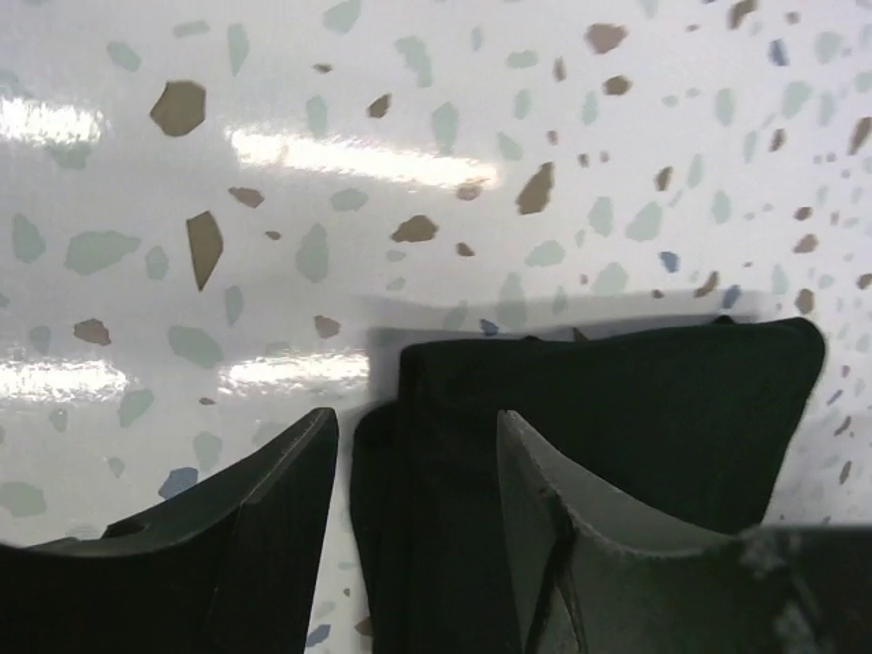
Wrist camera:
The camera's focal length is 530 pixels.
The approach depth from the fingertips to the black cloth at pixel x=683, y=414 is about 3 in.
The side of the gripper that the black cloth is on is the right.
